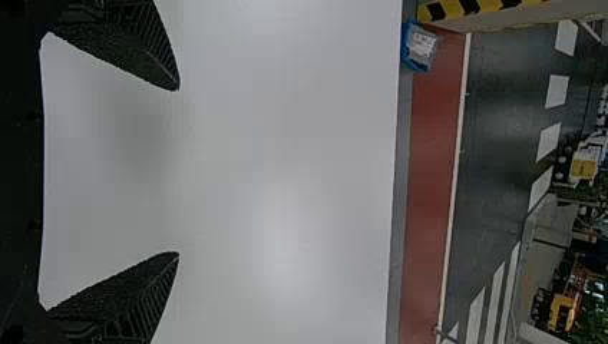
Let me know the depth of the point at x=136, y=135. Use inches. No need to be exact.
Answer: 9 inches.
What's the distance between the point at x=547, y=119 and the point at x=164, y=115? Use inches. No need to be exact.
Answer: 275 inches.
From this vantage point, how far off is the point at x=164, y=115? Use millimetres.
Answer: 232 millimetres.
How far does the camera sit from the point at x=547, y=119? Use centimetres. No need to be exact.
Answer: 553 centimetres.
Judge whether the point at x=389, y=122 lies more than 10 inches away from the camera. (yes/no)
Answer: Yes.
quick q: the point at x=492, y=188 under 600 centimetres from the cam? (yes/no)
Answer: Yes.
